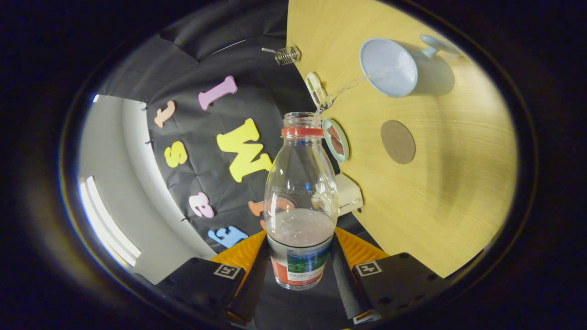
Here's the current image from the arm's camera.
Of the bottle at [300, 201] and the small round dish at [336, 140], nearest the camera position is the bottle.
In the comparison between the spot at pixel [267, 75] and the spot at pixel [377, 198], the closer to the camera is the spot at pixel [377, 198].
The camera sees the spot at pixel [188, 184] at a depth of 32.7 inches.
